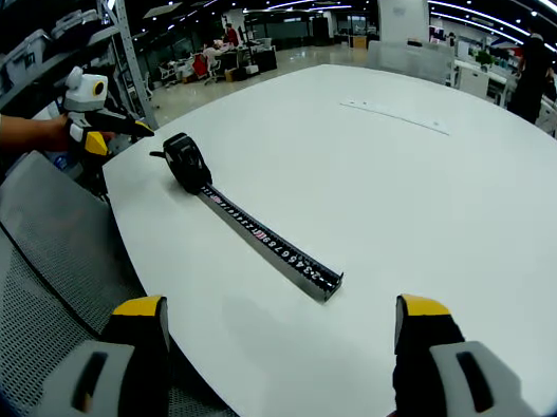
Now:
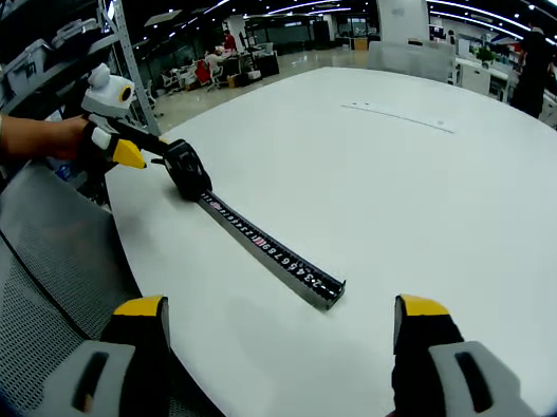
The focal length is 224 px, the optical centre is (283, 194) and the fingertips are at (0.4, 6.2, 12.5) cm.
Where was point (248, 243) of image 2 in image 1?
[249, 236]
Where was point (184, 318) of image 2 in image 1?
[183, 310]
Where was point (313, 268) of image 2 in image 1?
[312, 261]
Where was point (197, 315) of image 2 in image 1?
[197, 306]
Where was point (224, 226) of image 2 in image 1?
[225, 219]
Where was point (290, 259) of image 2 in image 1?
[289, 252]
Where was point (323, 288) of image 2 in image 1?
[322, 280]
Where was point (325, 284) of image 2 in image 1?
[323, 276]
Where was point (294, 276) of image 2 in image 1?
[293, 268]
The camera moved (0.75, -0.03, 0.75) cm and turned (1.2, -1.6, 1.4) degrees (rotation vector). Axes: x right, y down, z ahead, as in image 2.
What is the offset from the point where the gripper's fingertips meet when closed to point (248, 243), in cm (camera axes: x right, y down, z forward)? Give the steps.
In image 1: (249, 236)
Lens distortion: small
Without the rotation = (249, 236) rotated by (-1.2, 1.6, -1.4) degrees = (256, 241)
Disparity in x = 256 - 248 = 8 px, too small to triangulate
Depth by eye ≈ 24.0 cm
Right of the camera ≈ -3.8 cm
Down from the camera ≈ 5.4 cm
From the fingertips = (right, down, depth) - fingertips = (-3.8, 5.4, 24.0) - (0.4, 6.2, 12.5) = (-4.2, -0.8, 11.5) cm
Between the fingers? no
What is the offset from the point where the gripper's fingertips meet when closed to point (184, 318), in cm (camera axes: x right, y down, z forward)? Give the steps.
In image 1: (183, 310)
Lens distortion: too large to triangulate
Depth by eye ≈ 18.5 cm
Right of the camera ≈ -10.0 cm
Down from the camera ≈ 12.5 cm
From the fingertips = (right, down, depth) - fingertips = (-10.0, 12.5, 18.5) - (0.4, 6.2, 12.5) = (-10.4, 6.3, 6.0) cm
Between the fingers? no
